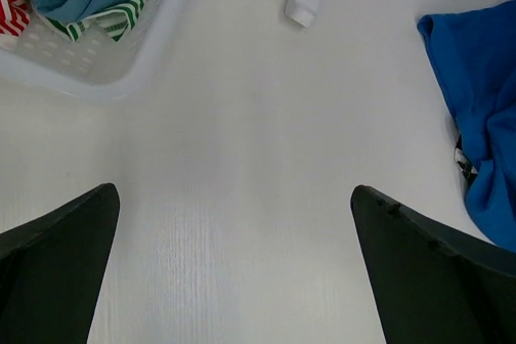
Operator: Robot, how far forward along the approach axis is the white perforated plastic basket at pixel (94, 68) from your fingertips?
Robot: 19.8 centimetres
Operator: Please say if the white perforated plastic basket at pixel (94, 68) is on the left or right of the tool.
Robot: left
